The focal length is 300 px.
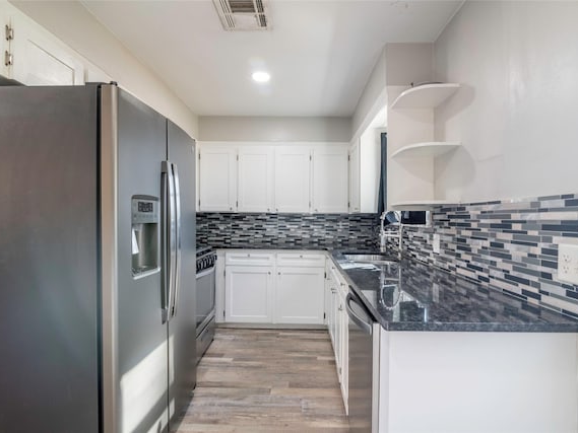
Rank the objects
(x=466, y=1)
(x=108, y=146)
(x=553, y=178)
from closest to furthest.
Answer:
(x=553, y=178), (x=108, y=146), (x=466, y=1)

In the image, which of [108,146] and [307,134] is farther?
[307,134]

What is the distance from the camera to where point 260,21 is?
186cm

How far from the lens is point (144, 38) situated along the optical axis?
2.10 m

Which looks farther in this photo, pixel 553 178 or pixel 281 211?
pixel 281 211

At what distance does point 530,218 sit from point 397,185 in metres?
0.93

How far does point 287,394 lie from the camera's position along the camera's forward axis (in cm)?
215

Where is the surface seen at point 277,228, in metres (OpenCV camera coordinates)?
(-0.14, 0.16, 3.85)

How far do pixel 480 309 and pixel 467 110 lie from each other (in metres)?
1.08

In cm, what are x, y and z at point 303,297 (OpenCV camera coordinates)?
(17, 91, 336)

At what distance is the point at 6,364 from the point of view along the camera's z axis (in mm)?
1265

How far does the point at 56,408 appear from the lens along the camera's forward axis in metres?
1.26

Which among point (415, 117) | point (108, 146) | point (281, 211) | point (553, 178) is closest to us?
point (553, 178)

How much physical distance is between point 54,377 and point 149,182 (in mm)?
896

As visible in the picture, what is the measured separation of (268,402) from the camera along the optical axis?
207cm

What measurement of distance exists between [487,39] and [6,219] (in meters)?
2.28

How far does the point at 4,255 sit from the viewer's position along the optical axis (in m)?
1.25

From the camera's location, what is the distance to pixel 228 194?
145 inches

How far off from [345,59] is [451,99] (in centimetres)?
92

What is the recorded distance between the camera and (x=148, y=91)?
2543 millimetres

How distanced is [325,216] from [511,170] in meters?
2.60

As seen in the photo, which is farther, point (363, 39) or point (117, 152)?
point (363, 39)

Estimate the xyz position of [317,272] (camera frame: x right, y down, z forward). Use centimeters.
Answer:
(32, 62, 334)
